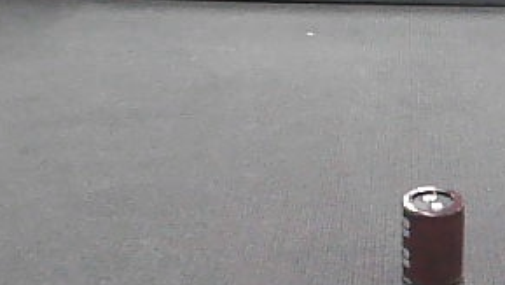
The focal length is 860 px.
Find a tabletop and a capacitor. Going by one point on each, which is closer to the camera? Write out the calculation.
Tabletop: pixel (81, 214), depth ≈ 48.3 cm
Capacitor: pixel (432, 240), depth ≈ 39.4 cm
Comparison: 39.4 < 48.3
Answer: capacitor
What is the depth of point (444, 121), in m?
0.610
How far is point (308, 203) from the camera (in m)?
0.495
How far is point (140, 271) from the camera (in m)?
0.428
